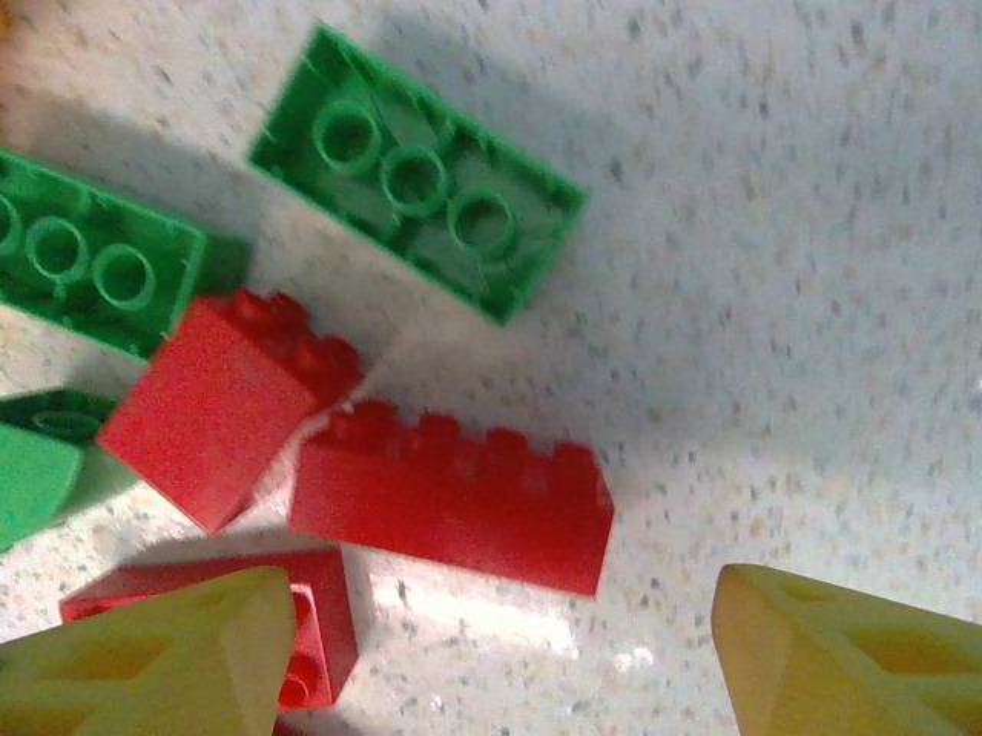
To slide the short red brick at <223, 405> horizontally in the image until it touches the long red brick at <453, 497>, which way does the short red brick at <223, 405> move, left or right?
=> Right
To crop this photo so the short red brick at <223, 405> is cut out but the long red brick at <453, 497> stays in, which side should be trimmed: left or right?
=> Left
